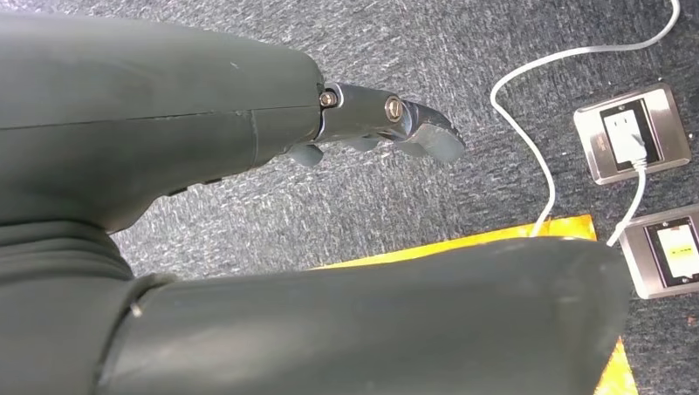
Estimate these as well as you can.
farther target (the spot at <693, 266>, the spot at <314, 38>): the spot at <314, 38>
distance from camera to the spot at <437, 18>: 60 centimeters
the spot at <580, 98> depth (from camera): 54 centimeters
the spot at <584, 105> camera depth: 54 centimeters
